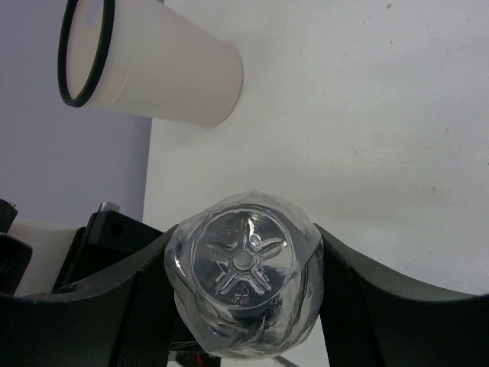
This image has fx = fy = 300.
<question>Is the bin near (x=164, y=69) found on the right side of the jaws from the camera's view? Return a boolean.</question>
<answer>false</answer>
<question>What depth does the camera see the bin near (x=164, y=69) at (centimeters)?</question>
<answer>Roughly 40.6 cm.</answer>
